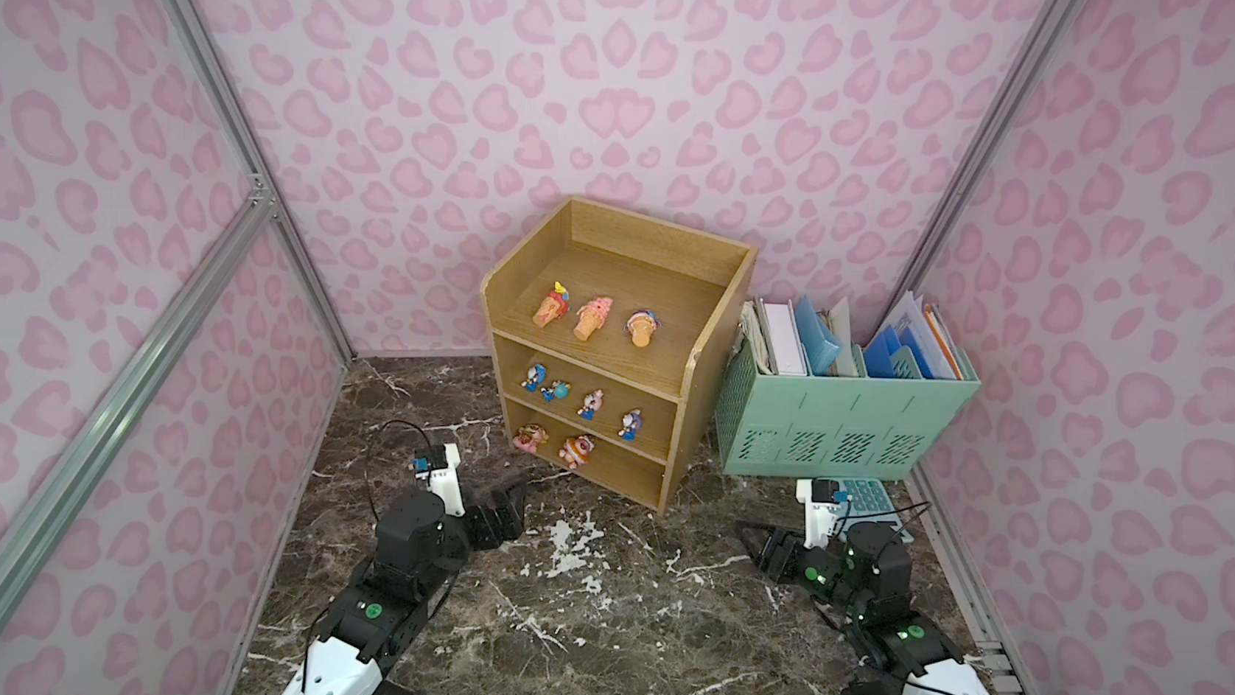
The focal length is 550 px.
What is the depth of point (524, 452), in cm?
105.8
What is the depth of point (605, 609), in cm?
87.3
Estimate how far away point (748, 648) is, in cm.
83.7
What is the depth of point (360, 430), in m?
1.11
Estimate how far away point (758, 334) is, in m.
0.89
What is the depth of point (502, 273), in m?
0.79
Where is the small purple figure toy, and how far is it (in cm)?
(631, 420), 86.6 cm
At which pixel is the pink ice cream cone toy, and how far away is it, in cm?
(593, 315), 79.0 cm
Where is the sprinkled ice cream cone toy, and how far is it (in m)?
(557, 302), 0.813 m
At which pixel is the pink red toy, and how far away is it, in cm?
(576, 451), 99.9 cm
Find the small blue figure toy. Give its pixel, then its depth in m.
(537, 373), 0.932 m
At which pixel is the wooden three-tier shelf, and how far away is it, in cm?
(609, 323), 80.8 cm
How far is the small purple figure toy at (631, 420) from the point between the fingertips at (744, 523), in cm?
22.6
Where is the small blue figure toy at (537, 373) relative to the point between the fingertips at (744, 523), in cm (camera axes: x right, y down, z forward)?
-31.4, -22.6, 12.3
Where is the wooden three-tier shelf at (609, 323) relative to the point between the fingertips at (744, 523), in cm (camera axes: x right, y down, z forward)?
-19.9, -29.4, -0.1
